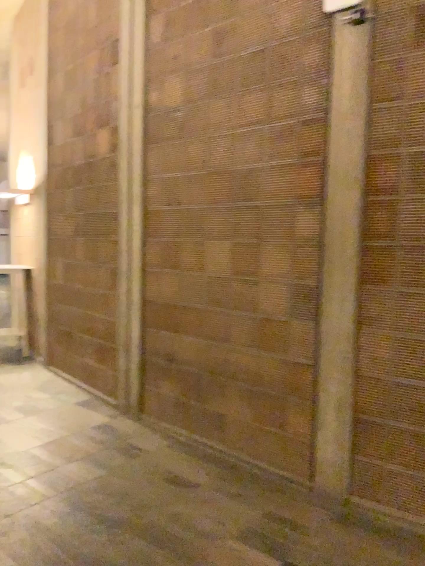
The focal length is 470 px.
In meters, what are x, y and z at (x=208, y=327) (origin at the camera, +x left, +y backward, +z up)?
(0.04, -3.51, -0.34)

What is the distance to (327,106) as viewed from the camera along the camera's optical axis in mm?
2791

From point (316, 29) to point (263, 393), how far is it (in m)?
2.32

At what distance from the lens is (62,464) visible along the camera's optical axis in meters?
3.21

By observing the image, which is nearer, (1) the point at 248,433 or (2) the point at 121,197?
(1) the point at 248,433

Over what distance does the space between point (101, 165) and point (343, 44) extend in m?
2.54

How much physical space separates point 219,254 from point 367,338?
3.97 ft

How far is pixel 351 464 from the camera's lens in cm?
280

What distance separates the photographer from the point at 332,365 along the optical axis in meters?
2.83

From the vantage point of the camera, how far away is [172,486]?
2.96 m

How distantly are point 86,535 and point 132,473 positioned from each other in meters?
0.68

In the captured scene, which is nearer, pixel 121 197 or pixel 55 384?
pixel 121 197

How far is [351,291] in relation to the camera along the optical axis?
108 inches

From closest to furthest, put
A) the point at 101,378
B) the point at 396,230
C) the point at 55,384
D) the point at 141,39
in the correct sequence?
the point at 396,230, the point at 141,39, the point at 101,378, the point at 55,384

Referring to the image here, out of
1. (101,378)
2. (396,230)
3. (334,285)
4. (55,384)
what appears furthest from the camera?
(55,384)

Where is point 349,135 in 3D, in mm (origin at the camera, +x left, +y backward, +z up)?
(-777, -2695, 835)

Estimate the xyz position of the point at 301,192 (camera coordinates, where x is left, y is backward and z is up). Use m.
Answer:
(-0.55, -2.94, 0.55)

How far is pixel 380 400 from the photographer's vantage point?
106 inches

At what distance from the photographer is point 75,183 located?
4992mm

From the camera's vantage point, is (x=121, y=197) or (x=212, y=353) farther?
(x=121, y=197)

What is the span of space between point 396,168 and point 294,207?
65 centimetres

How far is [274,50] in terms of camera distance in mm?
3031

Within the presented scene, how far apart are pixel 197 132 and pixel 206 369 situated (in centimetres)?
177
